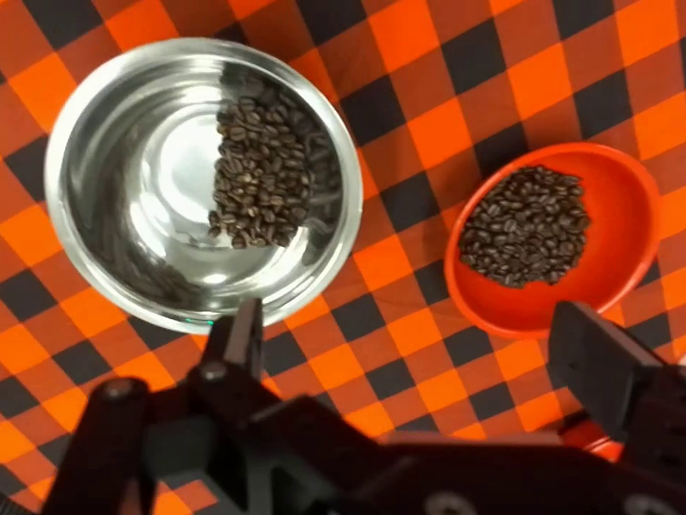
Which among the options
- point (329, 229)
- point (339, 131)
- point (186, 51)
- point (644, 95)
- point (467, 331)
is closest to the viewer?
point (186, 51)

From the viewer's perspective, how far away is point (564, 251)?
0.448m

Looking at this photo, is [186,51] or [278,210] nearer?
[186,51]

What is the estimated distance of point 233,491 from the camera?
0.104 metres

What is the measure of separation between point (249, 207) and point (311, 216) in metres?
0.050

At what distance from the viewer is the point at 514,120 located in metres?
0.414

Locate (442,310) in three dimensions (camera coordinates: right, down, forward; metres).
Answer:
(0.090, 0.048, 0.486)

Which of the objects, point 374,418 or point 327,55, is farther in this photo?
point 374,418

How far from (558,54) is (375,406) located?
0.351 metres

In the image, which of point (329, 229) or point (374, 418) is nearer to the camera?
point (329, 229)

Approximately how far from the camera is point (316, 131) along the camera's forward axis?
0.355 metres

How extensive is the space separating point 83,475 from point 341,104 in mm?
345

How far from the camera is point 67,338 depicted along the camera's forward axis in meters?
0.452

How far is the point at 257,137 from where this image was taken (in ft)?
1.241

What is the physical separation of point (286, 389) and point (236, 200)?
0.206 m

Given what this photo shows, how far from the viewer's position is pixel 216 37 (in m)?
0.359

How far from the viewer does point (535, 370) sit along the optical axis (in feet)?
1.749

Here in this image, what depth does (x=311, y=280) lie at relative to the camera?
14.78 inches

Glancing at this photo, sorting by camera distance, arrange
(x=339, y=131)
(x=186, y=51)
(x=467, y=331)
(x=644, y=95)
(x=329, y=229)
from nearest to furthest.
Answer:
(x=186, y=51)
(x=339, y=131)
(x=329, y=229)
(x=644, y=95)
(x=467, y=331)

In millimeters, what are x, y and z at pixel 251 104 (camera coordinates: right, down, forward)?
(-65, -108, 367)

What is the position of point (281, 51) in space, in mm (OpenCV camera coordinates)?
(-44, -146, 369)

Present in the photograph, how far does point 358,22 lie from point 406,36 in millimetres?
36
